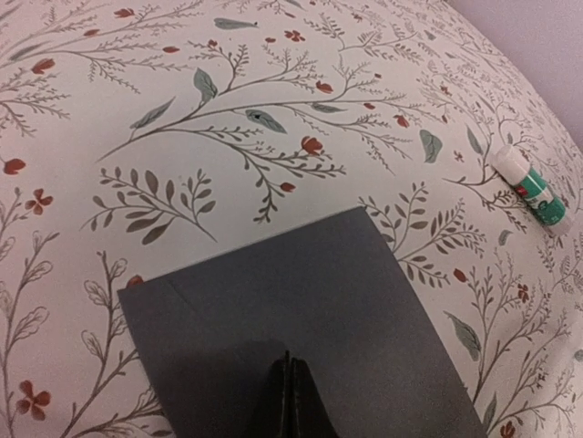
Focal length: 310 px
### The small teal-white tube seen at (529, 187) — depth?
18.6 cm

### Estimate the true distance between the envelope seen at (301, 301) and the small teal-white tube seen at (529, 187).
20.0 cm

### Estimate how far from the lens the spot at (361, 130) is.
17.0 cm

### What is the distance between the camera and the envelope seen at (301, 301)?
11.2 cm

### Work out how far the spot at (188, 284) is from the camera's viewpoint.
10.3 cm

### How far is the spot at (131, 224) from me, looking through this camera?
10.7 cm

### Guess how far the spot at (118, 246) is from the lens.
10.1 cm

